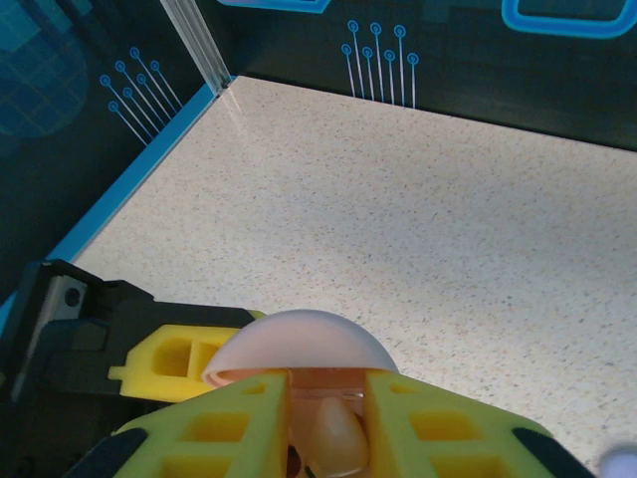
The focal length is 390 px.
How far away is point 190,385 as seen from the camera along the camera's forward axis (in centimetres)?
10.2

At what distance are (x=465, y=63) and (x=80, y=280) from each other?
0.543 m

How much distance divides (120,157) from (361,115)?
448mm

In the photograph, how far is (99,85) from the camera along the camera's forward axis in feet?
2.102

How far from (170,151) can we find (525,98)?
1.914 ft

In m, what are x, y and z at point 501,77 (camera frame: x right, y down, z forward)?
(0.239, -0.219, 0.510)

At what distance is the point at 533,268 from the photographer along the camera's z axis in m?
0.447

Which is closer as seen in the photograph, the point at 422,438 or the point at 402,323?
the point at 422,438

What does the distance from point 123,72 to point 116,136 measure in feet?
0.366

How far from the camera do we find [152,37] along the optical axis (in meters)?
0.689

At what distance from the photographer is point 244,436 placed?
0.203 ft

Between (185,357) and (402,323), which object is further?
(402,323)

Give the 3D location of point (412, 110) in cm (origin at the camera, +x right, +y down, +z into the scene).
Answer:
(14.8, -21.3, 62.2)

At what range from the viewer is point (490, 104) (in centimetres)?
54.9

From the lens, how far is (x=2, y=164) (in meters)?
0.566

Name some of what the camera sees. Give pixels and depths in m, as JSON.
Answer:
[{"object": "earbud", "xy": [334, 438], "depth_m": 0.085}]

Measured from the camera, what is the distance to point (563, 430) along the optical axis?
36.2cm

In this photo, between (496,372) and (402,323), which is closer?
(496,372)
